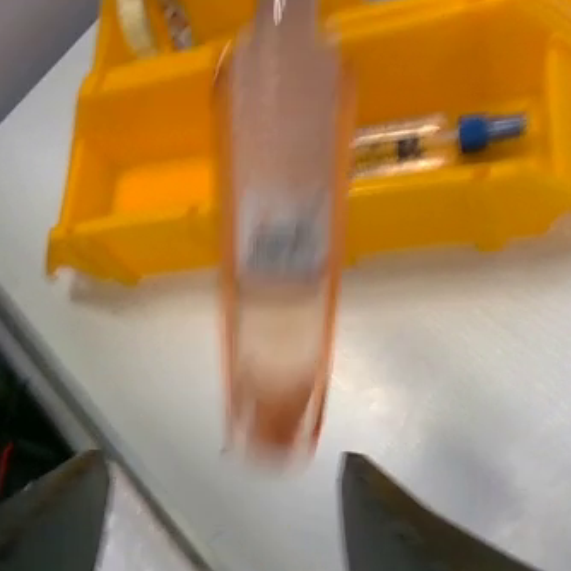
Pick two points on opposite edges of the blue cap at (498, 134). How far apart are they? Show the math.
True size ≈ 3.7 cm
Edges: (459, 134), (522, 134)
Size in pixels = 522 - 459 = 63 px
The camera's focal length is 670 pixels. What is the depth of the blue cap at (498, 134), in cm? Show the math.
Depth = focal length · true size / size in pixels = 670 · 3.7 / 63 = 39.3 cm
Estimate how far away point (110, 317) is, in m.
0.487
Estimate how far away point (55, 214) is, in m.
0.546
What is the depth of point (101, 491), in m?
0.146
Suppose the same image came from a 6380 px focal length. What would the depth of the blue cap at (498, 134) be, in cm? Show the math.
Depth = focal length · true size / size in pixels = 6380 · 3.7 / 63 = 374.7 cm
